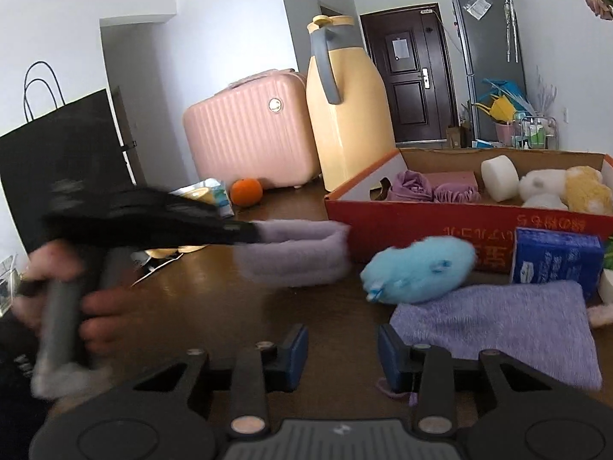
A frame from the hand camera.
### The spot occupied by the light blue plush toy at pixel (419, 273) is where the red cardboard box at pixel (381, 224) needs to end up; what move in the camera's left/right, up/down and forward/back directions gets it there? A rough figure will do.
right 0.02 m, down 0.04 m, back 0.08 m

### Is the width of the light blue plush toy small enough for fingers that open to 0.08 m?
yes

